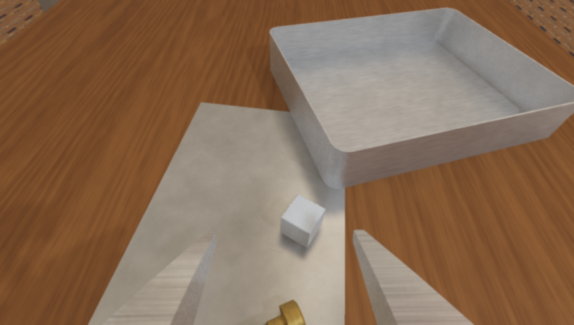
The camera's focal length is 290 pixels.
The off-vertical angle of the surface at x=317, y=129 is 0°.
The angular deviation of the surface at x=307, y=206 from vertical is 90°.
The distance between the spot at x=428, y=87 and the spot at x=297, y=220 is 36.7 cm.
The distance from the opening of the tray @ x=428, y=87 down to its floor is 6.6 cm.
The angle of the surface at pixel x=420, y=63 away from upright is 90°.
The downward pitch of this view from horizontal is 50°.
